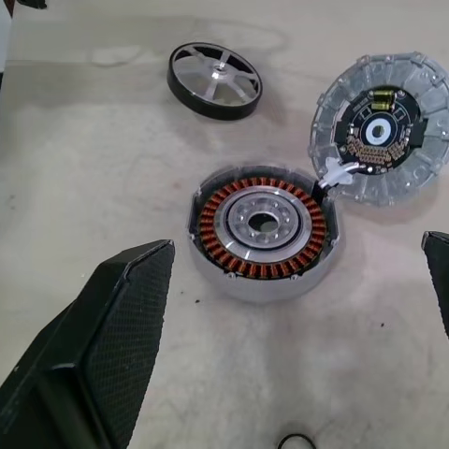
(1) If the arm must approach the black-rimmed wheel from the side without crossing over the lid in the image, should it come from the left or right?
Solution: left
(2) Which direction word would guide someone correctly about where the lid is relative to the black-rimmed wheel, right or left?
Solution: right
